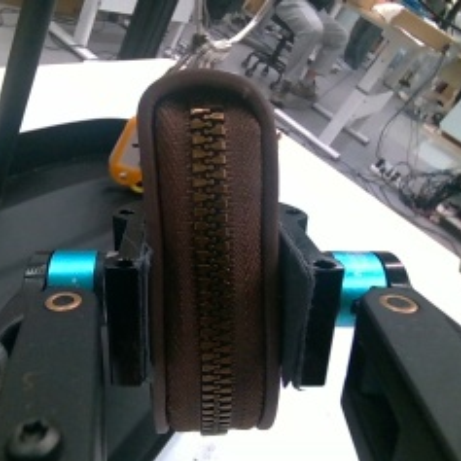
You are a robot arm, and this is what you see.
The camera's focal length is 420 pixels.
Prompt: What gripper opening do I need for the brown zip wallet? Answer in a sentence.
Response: The physical width of the brown zip wallet comes out to 27 mm.

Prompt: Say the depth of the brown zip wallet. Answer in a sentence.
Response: The brown zip wallet sits 92 mm from the camera.

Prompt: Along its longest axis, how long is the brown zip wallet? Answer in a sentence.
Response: From one end to the other, the brown zip wallet is roughly 80 mm.

